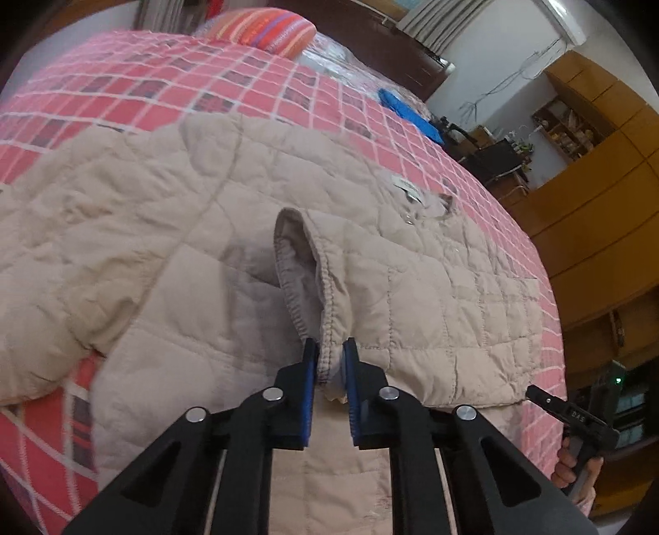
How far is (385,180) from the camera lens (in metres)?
0.255

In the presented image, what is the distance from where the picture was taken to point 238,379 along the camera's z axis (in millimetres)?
111

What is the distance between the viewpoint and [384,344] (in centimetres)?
14.4

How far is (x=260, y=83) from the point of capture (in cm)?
24.6

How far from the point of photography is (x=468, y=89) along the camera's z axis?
66.50 inches

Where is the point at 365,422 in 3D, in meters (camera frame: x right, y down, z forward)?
(0.010, 0.040, 0.064)

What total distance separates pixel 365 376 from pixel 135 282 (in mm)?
111

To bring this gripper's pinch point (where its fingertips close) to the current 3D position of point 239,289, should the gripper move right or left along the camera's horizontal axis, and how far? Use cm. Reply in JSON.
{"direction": "left", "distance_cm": 4.8}

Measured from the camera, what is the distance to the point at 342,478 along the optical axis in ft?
0.390

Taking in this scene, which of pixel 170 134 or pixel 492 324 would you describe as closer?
pixel 170 134

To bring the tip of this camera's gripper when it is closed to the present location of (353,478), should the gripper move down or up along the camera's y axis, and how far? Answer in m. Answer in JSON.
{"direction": "down", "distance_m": 0.088}

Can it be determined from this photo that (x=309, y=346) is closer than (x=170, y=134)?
Yes

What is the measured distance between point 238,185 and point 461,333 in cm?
21.1

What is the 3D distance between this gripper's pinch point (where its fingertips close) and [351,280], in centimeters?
3.8

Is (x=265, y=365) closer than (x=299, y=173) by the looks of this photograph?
Yes

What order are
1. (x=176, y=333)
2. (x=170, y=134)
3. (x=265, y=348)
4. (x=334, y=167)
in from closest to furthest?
(x=176, y=333) < (x=265, y=348) < (x=170, y=134) < (x=334, y=167)

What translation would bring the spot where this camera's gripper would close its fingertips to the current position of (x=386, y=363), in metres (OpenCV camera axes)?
(0.033, 0.013, 0.010)

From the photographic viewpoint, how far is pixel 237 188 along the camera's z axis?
0.154m

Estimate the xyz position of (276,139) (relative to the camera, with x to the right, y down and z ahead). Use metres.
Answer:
(-0.049, -0.127, 0.198)

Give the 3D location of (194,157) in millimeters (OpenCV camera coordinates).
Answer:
(-98, -90, 148)

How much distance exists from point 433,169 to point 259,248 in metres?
0.347

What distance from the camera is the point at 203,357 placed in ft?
0.347

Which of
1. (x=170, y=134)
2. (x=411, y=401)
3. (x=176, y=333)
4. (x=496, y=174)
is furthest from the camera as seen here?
(x=496, y=174)

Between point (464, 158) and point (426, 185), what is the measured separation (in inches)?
73.33

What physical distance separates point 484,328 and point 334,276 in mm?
187

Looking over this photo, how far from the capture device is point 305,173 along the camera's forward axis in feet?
0.639

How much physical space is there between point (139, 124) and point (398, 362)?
28.3 cm
